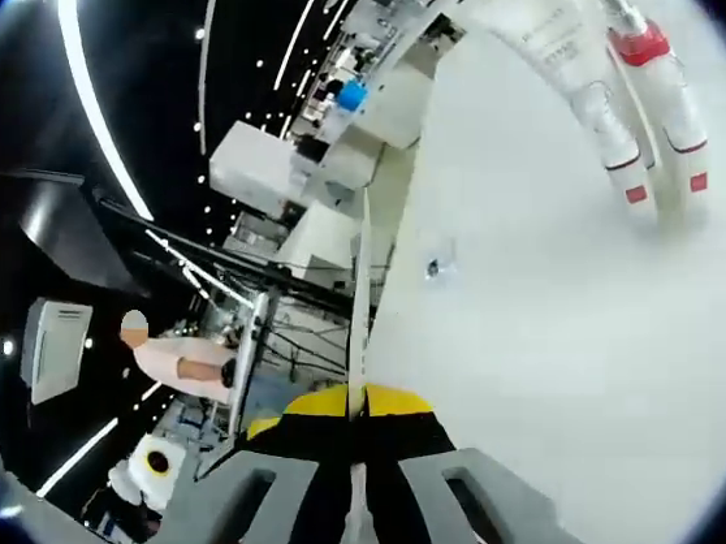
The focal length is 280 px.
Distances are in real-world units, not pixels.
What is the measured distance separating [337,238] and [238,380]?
165.2 cm

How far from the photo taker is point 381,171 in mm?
3459

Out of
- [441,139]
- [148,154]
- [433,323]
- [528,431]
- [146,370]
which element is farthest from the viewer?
[148,154]

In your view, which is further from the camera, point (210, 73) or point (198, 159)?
point (198, 159)

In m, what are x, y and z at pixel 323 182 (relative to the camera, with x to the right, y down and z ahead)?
(-0.608, -1.372, 4.053)

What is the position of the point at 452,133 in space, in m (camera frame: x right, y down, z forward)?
(0.179, -0.275, 0.479)

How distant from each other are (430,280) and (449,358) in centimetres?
12.4

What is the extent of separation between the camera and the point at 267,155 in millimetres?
4055

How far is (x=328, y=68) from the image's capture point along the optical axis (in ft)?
14.341

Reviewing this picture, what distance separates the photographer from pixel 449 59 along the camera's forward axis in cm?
65.9

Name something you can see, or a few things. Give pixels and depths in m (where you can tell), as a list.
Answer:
- white tube (551,37)
- table (524,349): 0.202 m

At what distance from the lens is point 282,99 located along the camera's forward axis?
4.642 meters

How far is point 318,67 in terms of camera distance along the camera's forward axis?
4430 millimetres

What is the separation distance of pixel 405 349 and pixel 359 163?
3534mm

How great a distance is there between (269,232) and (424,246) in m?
5.310

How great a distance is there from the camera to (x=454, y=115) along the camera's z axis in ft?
1.621

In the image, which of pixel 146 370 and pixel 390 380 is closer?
pixel 390 380

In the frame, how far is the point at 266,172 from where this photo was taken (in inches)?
158.49
